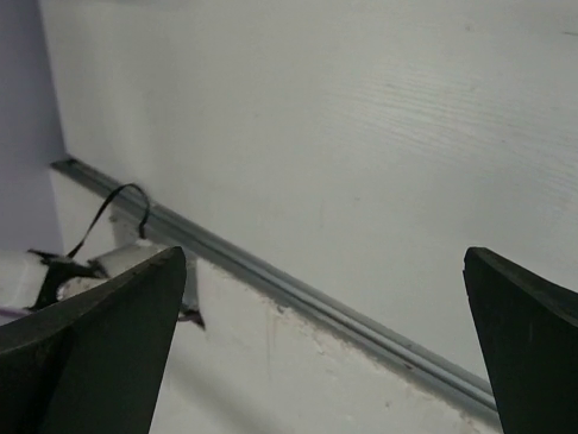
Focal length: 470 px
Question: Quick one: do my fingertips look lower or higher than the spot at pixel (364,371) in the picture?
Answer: Higher

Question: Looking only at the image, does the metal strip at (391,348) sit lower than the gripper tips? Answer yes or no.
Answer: Yes

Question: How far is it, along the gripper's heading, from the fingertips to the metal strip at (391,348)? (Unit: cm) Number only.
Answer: 9.4

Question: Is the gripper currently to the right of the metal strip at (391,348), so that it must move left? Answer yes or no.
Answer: No

